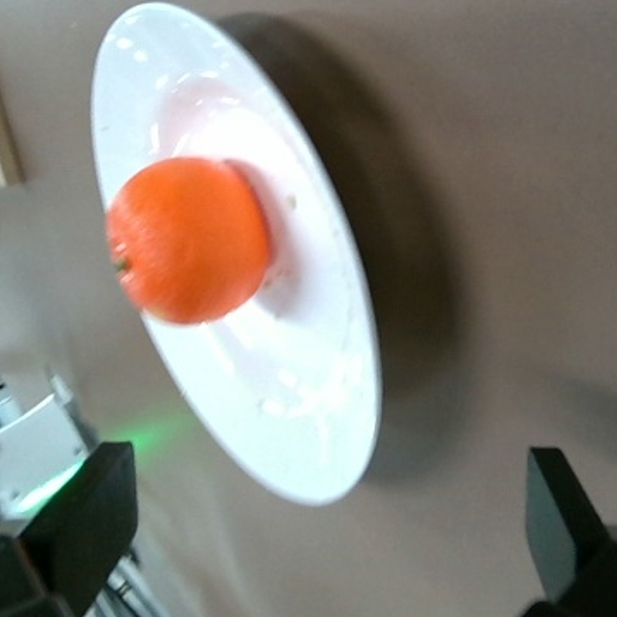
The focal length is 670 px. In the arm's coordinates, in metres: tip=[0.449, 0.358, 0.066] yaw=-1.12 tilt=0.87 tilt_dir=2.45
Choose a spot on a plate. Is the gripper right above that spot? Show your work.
Plate: pixel (327, 397)
Where the gripper would land: (509, 343)
Error right in the picture ~ -0.069 m
Error up in the picture ~ -0.052 m
Picture right, in the arm's axes = (cos(yaw), sin(yaw)) = (cos(-1.12), sin(-1.12)) = (0.436, -0.900)
Picture up, in the arm's axes = (-sin(yaw), cos(yaw)) = (0.900, 0.436)
Move = error right * picture right + error up * picture up = -0.069 * (0.436, -0.900) + (-0.052) * (0.900, 0.436) = (-0.077, 0.039) m
Target = tip + move = (0.449, 0.358) + (-0.077, 0.039) = (0.372, 0.397) m
Length of the move = sqrt((-0.077)**2 + 0.039**2) = 0.086 m
Lined up (within 0.02 m)? 0.086 >= 0.02, so no
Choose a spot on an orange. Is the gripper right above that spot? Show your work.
Orange: pixel (189, 239)
Where the gripper would land: (509, 343)
Error right in the picture ~ -0.120 m
Error up in the picture ~ 0.008 m
Picture right, in the arm's axes = (cos(yaw), sin(yaw)) = (cos(-1.12), sin(-1.12)) = (0.436, -0.900)
Picture up, in the arm's axes = (-sin(yaw), cos(yaw)) = (0.900, 0.436)
Move = error right * picture right + error up * picture up = -0.120 * (0.436, -0.900) + 0.008 * (0.900, 0.436) = (-0.045, 0.111) m
Target = tip + move = (0.449, 0.358) + (-0.045, 0.111) = (0.404, 0.469) m
Length of the move = sqrt((-0.045)**2 + 0.111**2) = 0.120 m
Lined up (within 0.02 m)? 0.120 >= 0.02, so no
